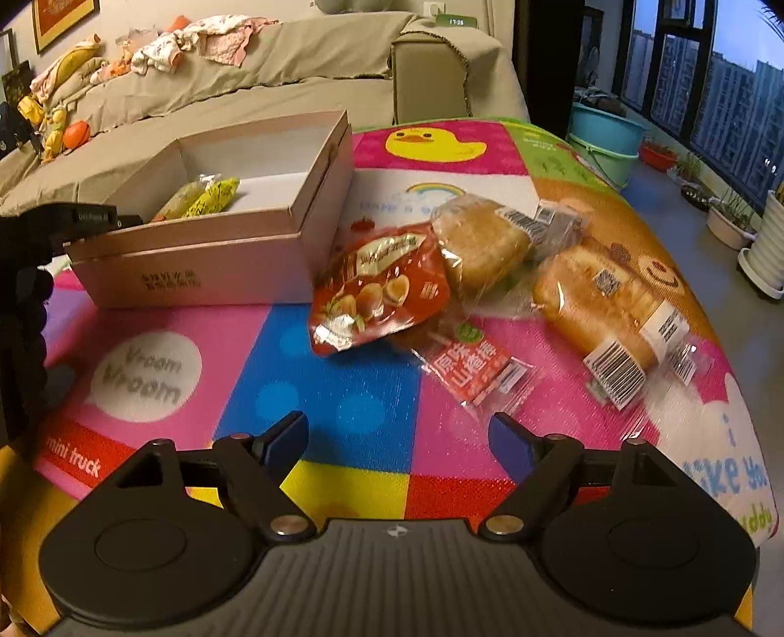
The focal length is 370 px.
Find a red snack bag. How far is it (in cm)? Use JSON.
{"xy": [387, 284], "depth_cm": 18.4}
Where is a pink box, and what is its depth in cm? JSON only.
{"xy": [265, 248], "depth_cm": 18.2}
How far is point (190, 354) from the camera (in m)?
0.194
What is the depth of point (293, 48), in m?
1.030
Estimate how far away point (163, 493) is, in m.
0.056
